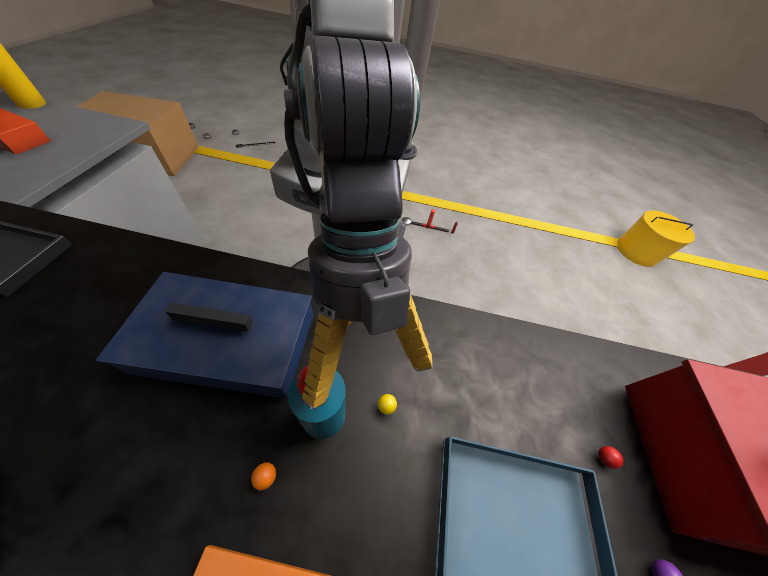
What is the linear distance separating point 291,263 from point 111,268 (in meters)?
1.109

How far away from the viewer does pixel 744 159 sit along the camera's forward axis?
3.392m

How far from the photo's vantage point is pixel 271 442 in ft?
1.376

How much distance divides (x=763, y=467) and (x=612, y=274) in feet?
6.415

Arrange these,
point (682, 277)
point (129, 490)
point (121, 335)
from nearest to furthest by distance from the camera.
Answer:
point (129, 490) → point (121, 335) → point (682, 277)

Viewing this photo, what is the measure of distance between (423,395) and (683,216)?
133.28 inches

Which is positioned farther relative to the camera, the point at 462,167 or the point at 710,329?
the point at 462,167

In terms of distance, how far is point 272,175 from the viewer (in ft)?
2.098

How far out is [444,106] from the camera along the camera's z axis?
3275 millimetres

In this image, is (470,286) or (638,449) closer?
(638,449)

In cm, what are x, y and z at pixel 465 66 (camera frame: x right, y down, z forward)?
(124.9, -339.5, 424.3)

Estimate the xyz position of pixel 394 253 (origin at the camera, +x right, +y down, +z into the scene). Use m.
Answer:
(0.009, -0.028, 0.224)

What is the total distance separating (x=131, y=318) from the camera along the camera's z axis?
1.424 ft

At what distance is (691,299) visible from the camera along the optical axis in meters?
1.879

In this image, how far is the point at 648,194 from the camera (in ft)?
8.631

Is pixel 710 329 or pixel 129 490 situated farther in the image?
pixel 710 329

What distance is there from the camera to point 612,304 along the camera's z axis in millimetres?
1770

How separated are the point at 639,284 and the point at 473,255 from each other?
1.167 meters

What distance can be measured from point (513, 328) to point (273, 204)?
1.846 meters

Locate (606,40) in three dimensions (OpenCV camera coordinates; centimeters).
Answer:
(357.5, -397.6, 444.7)

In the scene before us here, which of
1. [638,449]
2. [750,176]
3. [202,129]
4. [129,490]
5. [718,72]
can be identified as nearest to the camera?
[129,490]

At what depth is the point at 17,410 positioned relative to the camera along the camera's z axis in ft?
1.332

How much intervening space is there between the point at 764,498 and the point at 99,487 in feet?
2.749
